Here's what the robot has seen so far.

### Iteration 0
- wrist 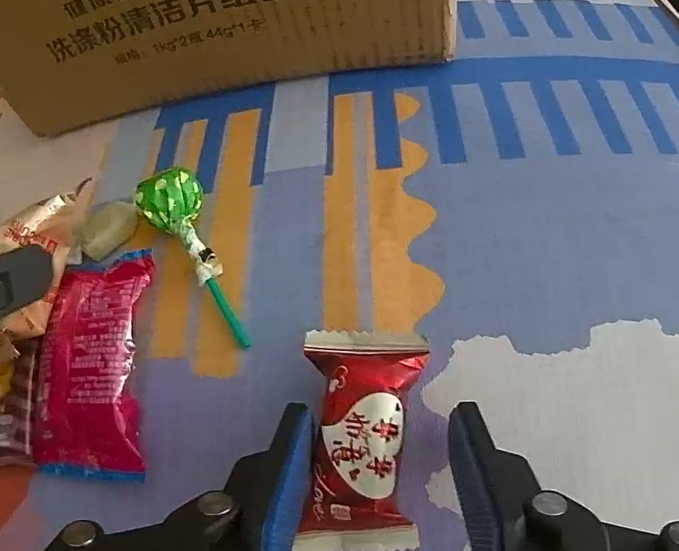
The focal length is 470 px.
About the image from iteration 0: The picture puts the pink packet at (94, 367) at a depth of 14.0 cm.
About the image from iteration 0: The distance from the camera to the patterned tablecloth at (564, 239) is 14.6 cm.

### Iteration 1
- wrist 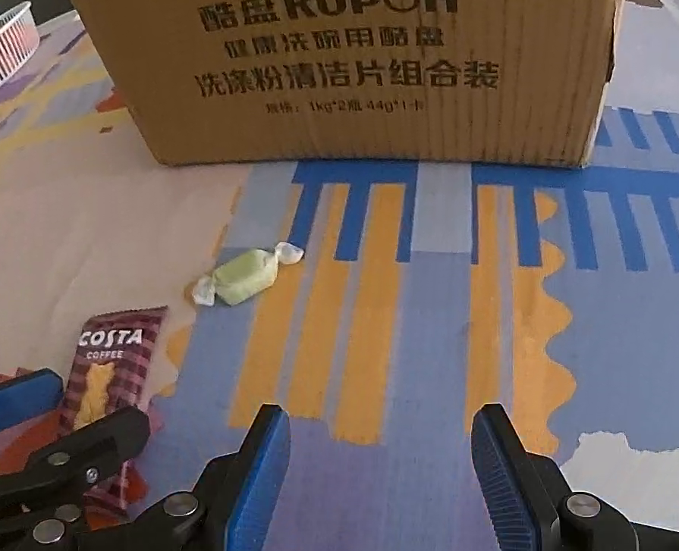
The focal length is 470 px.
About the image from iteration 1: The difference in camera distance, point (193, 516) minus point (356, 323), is -10.6 cm.
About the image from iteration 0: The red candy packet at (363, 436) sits 11.3 cm from the camera.
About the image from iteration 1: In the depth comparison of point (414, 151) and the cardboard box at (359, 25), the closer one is the cardboard box at (359, 25).
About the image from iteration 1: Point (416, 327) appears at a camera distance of 17.3 cm.
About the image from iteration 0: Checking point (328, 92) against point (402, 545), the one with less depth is point (402, 545).
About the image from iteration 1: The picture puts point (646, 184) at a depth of 19.0 cm.
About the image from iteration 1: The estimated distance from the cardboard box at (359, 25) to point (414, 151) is 7.1 cm.
